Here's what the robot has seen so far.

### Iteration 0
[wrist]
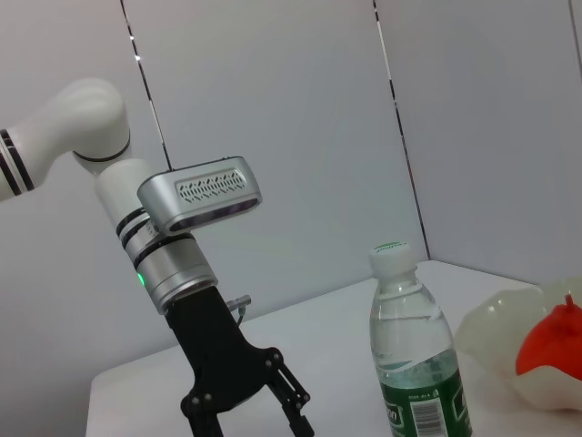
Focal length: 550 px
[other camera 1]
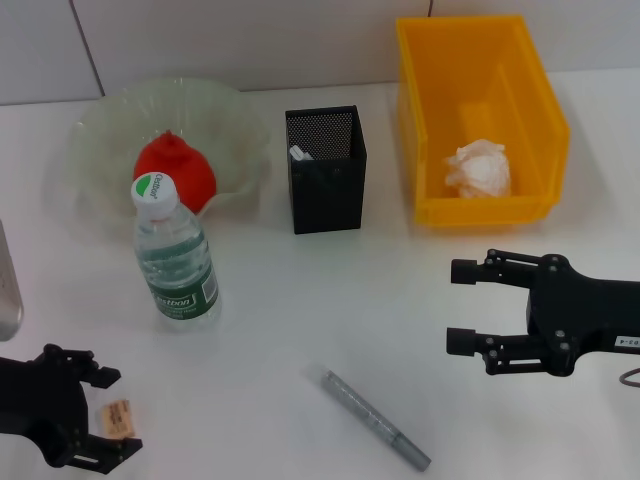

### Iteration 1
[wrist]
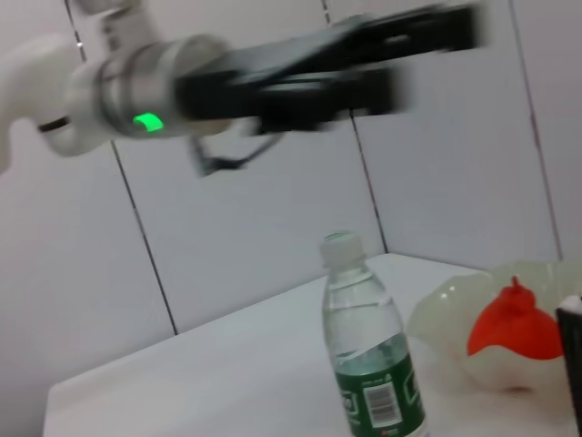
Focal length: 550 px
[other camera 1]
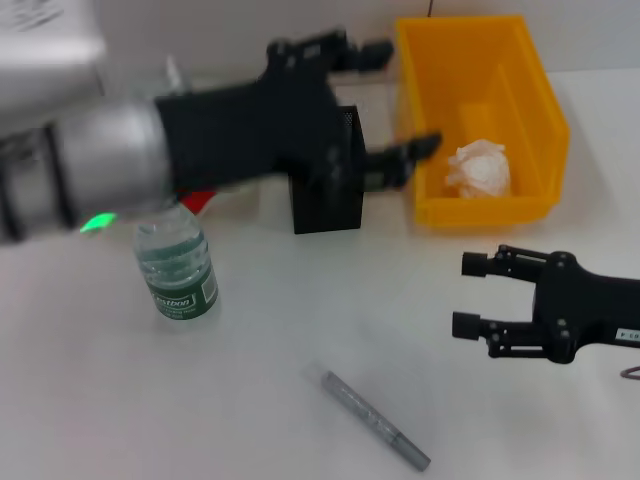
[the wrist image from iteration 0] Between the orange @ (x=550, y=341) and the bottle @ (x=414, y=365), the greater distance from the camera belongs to the orange.
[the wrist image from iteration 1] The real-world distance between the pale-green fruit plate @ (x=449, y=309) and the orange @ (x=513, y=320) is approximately 4.0 inches.
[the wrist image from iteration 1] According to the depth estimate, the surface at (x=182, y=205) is 35.0 inches from the camera.
